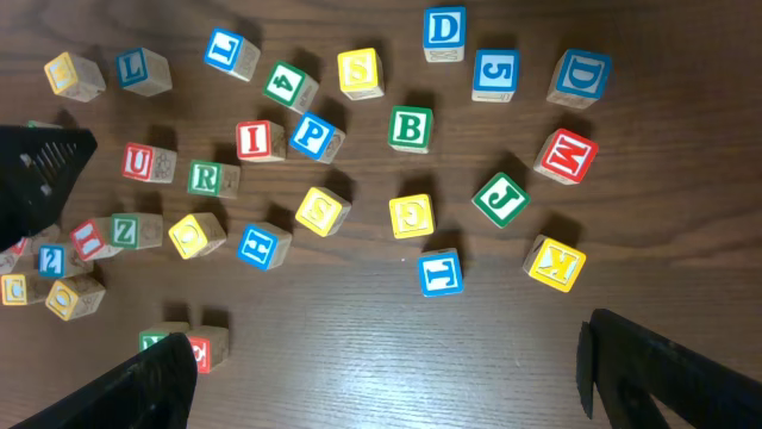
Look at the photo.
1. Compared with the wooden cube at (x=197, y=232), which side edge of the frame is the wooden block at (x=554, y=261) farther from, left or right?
left
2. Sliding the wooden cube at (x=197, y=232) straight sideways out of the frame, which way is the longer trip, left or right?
right
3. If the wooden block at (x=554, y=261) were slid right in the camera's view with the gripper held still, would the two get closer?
no
